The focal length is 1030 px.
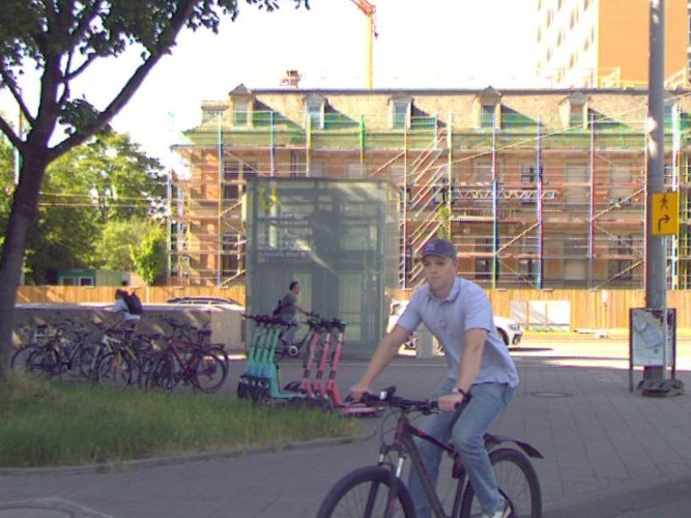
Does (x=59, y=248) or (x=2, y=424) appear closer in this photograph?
(x=2, y=424)

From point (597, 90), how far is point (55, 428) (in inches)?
2334

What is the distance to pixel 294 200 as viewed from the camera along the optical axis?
79.9 feet

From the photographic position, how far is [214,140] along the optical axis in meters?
61.2

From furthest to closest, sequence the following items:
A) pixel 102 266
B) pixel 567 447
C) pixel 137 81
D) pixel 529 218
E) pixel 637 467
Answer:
pixel 102 266
pixel 529 218
pixel 137 81
pixel 567 447
pixel 637 467

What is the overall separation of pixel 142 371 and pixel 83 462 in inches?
283

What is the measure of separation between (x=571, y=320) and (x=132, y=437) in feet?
145

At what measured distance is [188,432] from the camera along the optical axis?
9.31 m

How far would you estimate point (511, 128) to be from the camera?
60.7 meters

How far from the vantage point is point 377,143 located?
61624 mm

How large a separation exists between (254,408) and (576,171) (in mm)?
51951

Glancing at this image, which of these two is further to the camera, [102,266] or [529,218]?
[102,266]

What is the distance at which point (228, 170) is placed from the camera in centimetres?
5998

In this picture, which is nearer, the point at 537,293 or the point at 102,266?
the point at 537,293

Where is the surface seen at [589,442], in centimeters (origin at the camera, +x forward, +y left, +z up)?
(1052, -247, -180)

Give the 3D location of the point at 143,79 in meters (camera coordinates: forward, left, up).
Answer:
(13.59, 2.67, 2.28)

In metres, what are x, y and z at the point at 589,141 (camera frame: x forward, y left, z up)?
(61.22, -14.30, 6.62)

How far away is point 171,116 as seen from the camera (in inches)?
2384

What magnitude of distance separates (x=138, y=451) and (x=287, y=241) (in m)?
15.7

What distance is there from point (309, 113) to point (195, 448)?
53771mm

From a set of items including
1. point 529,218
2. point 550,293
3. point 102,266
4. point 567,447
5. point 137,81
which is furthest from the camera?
point 102,266

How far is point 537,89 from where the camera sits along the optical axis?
211ft

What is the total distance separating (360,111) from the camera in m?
60.7
